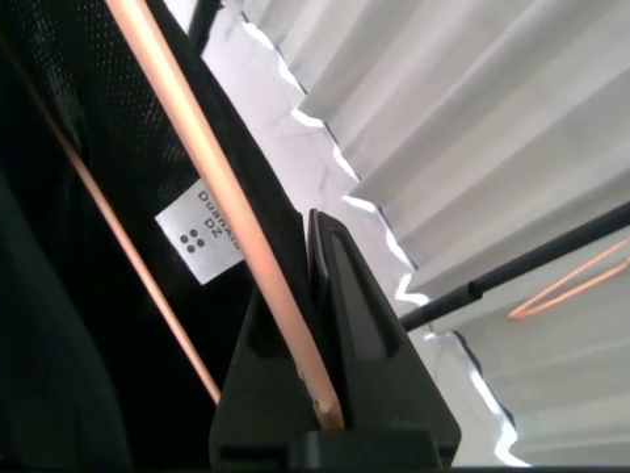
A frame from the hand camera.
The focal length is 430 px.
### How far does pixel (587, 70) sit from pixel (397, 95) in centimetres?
approximately 54 centimeters

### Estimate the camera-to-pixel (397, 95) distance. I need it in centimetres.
approximately 144 centimeters

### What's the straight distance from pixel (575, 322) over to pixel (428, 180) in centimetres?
approximately 57 centimeters

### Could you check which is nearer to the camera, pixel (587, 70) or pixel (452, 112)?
pixel (587, 70)

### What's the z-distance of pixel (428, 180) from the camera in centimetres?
approximately 144 centimeters

